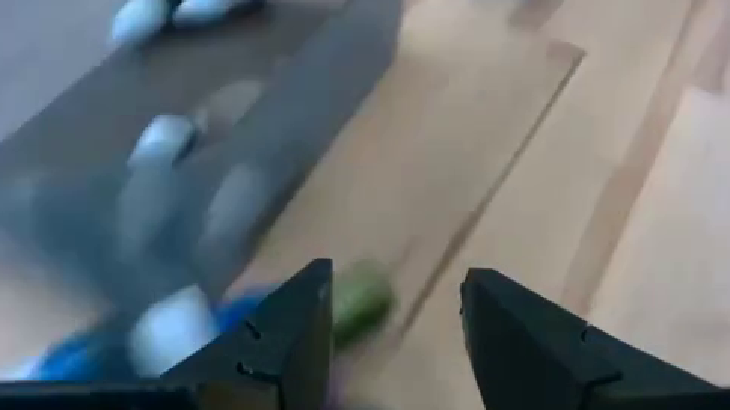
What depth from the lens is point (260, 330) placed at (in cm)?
7.1

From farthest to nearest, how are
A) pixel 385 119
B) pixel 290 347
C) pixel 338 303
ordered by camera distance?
pixel 385 119 > pixel 338 303 > pixel 290 347

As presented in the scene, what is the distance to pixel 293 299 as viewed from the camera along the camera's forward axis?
8.3 cm

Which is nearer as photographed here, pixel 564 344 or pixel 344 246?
pixel 564 344

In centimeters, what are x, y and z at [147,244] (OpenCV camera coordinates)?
(-7.5, 1.4, 16.7)

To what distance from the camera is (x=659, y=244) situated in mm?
184

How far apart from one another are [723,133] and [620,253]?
9.2cm

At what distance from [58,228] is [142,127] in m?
0.057

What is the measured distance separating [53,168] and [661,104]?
0.274m

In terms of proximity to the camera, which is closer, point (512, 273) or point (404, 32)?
point (512, 273)

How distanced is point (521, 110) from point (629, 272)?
0.088 metres

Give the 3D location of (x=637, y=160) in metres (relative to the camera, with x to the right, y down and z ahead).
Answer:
(0.117, -0.019, 0.210)

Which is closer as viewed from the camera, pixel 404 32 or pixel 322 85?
pixel 322 85

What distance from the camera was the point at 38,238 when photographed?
0.584ft

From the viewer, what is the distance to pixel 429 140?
0.708ft

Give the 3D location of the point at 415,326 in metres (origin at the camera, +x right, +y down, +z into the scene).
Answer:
(0.017, 0.040, 0.163)

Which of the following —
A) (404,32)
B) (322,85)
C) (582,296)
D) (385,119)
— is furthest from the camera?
(404,32)

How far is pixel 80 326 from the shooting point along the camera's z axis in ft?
0.525

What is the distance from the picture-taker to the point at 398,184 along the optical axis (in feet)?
0.658

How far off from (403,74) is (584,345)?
0.194 m

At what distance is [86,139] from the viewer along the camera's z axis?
0.210 m

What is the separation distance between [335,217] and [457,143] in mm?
66

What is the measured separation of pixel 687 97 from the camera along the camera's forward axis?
0.234 meters
